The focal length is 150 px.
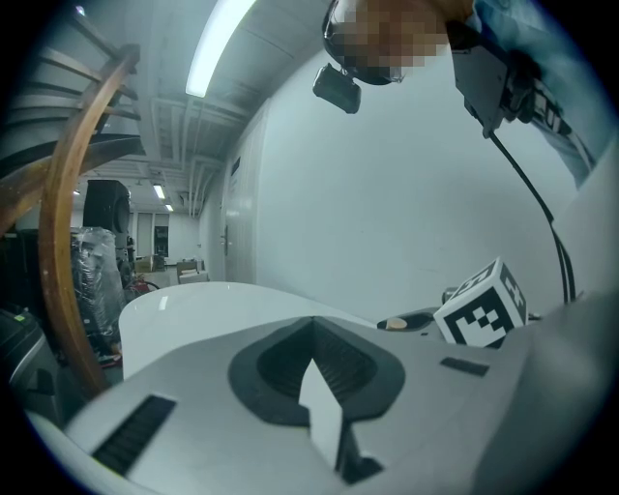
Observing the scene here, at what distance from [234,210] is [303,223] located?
88.3 centimetres

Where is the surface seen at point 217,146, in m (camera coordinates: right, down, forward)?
(-1.254, -1.352, 1.553)

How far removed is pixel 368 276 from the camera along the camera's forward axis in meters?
0.359

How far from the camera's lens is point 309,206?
1.620ft

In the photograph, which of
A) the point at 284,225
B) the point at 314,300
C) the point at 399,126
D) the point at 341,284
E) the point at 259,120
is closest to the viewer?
the point at 399,126

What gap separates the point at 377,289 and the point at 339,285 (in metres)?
0.119

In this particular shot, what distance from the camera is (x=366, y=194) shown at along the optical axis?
34.3 cm

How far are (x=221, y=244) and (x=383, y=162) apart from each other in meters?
1.811

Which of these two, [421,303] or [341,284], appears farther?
[341,284]

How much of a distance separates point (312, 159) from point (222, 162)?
1592 mm

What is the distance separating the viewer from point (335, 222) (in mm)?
422

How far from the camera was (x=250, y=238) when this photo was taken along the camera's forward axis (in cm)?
90.8

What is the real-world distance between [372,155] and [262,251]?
2.256 ft

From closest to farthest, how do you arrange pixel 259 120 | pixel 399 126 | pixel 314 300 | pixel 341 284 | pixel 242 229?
pixel 399 126, pixel 341 284, pixel 314 300, pixel 259 120, pixel 242 229

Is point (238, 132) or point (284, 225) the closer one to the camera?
point (284, 225)

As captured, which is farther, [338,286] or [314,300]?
[314,300]

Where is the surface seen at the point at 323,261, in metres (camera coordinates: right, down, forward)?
(0.045, 0.051, 0.471)

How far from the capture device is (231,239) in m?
1.260

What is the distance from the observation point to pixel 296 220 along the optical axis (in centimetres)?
54.9

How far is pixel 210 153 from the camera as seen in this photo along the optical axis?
5.316ft

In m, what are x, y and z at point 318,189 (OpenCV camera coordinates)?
(0.029, -0.184, 0.453)

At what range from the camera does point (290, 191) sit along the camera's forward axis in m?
0.557

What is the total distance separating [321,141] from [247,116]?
96.9 cm
